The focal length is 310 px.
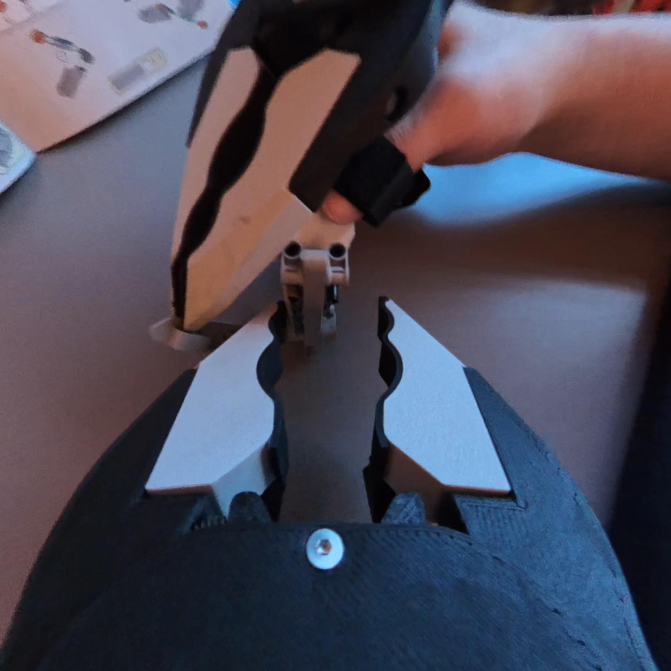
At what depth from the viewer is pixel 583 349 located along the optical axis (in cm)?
17.2

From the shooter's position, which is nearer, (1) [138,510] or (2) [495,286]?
(1) [138,510]

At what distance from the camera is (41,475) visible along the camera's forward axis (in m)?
0.140

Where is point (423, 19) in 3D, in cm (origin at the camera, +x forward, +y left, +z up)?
(7.7, -2.2, 7.9)

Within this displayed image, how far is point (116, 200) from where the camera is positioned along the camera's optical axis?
0.631 ft

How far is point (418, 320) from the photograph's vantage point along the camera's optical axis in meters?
0.174

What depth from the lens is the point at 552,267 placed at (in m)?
0.189

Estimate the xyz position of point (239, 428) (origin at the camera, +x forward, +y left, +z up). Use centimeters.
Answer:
(7.5, 2.3, -2.2)

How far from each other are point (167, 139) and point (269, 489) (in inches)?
9.10

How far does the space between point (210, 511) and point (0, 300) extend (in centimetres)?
19.2

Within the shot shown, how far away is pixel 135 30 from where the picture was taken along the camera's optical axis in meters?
0.202

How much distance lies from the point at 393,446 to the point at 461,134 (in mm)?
114

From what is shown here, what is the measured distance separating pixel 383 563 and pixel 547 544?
3.0 cm

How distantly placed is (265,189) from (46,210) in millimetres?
183

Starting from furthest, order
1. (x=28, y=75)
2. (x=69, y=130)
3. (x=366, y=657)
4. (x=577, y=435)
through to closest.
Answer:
(x=69, y=130) → (x=28, y=75) → (x=577, y=435) → (x=366, y=657)

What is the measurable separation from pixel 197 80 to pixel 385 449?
0.295m

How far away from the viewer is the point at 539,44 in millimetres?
117

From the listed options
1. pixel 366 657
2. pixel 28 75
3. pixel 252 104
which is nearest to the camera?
pixel 366 657

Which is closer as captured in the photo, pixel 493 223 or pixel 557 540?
pixel 557 540

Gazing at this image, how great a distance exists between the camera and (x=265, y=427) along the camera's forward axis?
0.076 metres

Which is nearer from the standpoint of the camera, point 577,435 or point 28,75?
point 577,435

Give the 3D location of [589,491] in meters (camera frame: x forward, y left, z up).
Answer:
(0.147, -0.118, -0.072)

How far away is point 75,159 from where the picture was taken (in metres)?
0.202
